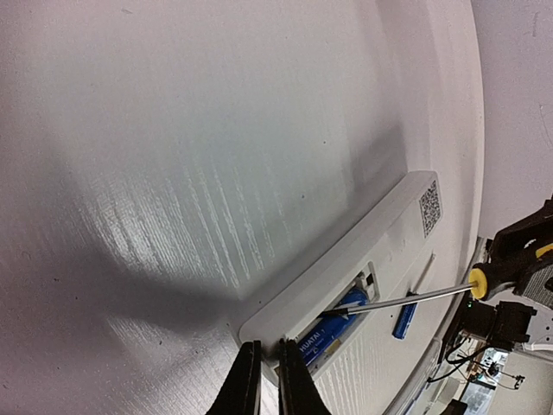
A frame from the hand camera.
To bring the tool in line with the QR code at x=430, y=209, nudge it right.
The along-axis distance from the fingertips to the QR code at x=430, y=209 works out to 0.08 metres.
